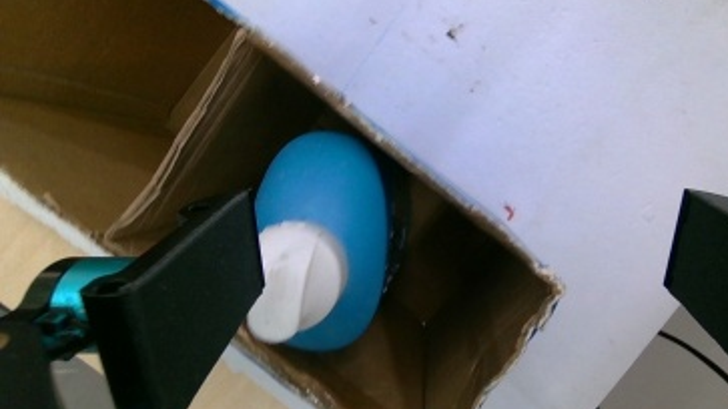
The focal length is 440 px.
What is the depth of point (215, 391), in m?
0.339
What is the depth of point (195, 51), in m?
0.300
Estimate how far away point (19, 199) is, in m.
0.342
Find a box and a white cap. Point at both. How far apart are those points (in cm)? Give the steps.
Box: at (155, 105), depth ≈ 30.0 cm
White cap: at (305, 265), depth ≈ 12.6 cm
Offset across the image ≈ 17.4 cm
Depth offset = 30.0 - 12.6 = 17.4 cm
Total distance = √(offset across the image² + depth offset²) = √(17.4² + 17.4²) = 24.6 cm
